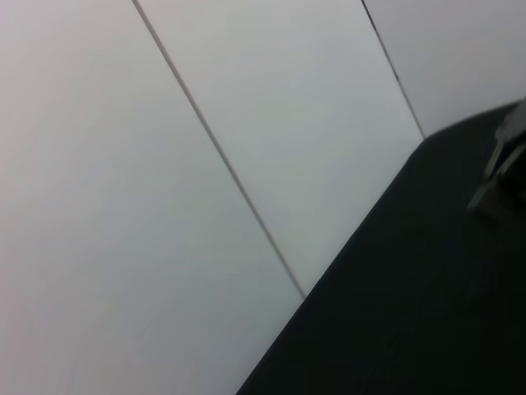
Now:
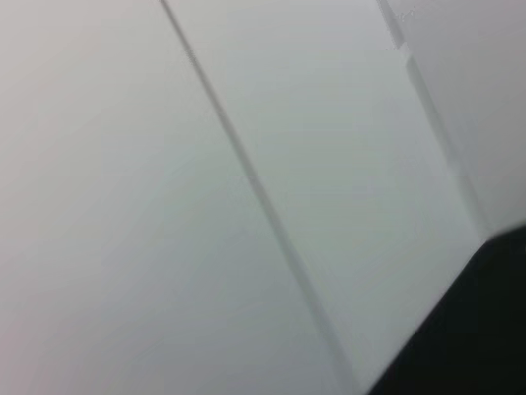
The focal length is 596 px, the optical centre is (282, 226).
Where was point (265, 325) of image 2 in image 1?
[189, 230]
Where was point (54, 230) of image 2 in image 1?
out of view
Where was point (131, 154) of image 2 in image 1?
[16, 31]
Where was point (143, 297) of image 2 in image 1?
[43, 199]
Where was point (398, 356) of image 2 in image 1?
[332, 259]
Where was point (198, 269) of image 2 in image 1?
[108, 168]
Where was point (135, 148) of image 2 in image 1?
[22, 25]
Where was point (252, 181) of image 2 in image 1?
[168, 69]
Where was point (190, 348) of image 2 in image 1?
[104, 255]
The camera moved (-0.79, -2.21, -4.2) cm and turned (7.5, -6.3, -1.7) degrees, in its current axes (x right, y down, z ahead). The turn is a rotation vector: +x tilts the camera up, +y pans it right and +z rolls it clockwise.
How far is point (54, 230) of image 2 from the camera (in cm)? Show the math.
Match in image 1: out of view, so can't triangulate
Depth ≈ 40.8 cm
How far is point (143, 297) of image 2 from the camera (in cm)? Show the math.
Match in image 1: (43, 199)
Lens distortion: small
Without the rotation = (43, 199) rotated by (-7.5, 6.3, 1.7) degrees = (116, 271)
Parallax in x = 116 - 143 = -27 px
Pixels from centre = 116 - 282 = -166 px
Depth = (focal length · move right - pixels from centre · move ahead) / parallax = (596 · (-0.79) - (-166) · (-4.2)) / (-27) = (-470.84 - 697.2) / (-27) = -1168.04 / (-27) = 43.3 cm
